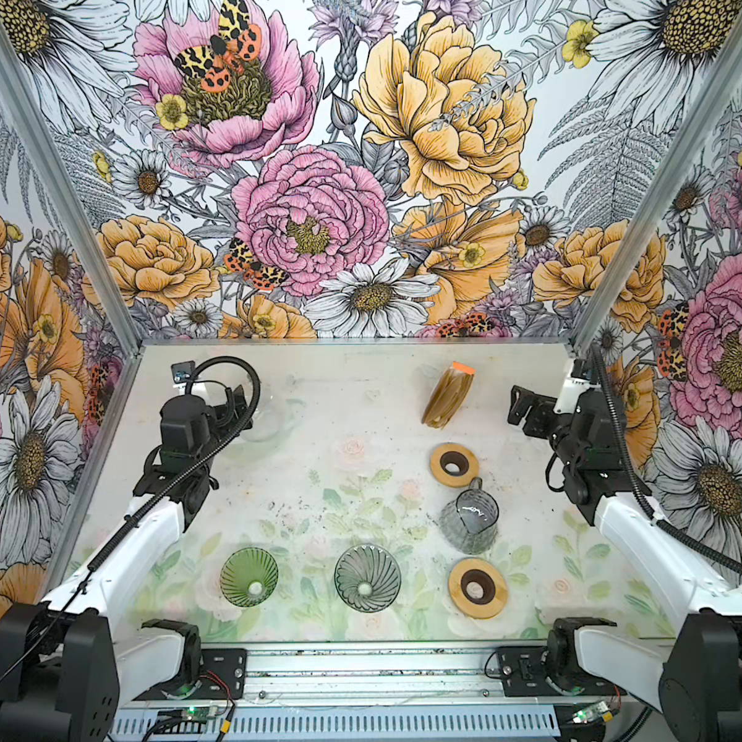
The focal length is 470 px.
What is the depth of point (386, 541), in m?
0.899
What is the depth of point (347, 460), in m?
1.014
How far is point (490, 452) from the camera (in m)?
1.029
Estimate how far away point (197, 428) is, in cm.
64.4
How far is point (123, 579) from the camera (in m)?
0.474
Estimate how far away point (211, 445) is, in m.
0.709
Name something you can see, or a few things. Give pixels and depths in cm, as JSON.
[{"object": "brown coffee filter stack", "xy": [449, 394], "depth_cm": 104.4}, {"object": "grey glass dripper", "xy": [368, 578], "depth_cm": 83.0}, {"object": "green glass dripper", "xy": [250, 575], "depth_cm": 81.8}]
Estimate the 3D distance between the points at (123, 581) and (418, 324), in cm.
96.7
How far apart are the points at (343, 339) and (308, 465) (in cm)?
42.8
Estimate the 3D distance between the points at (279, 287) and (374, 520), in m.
0.597
